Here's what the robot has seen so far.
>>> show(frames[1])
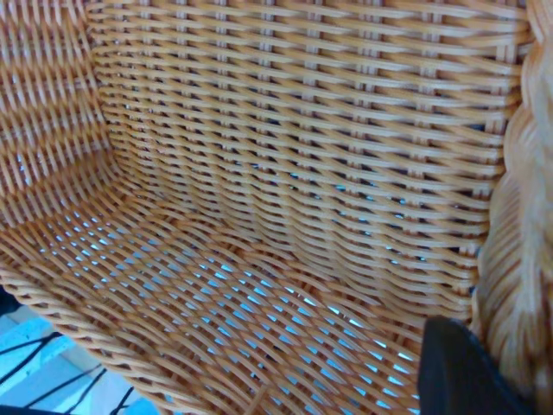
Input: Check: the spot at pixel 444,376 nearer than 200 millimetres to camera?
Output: Yes
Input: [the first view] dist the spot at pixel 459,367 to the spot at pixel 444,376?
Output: 5 millimetres
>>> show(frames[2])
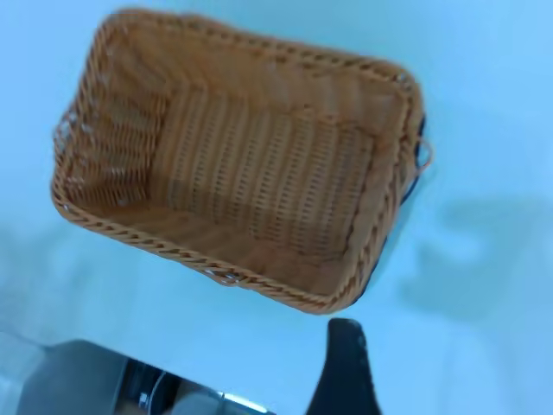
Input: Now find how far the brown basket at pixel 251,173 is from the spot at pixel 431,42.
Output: 225 millimetres
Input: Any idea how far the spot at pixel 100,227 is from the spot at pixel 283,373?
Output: 249 millimetres
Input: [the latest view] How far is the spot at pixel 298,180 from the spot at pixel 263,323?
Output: 163 millimetres
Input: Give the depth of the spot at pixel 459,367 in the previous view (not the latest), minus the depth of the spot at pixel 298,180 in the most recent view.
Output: -453 millimetres
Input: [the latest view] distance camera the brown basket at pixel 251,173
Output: 568 millimetres
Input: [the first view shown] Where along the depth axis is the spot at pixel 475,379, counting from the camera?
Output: 96 millimetres
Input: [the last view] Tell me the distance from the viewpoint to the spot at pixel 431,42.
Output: 530 millimetres
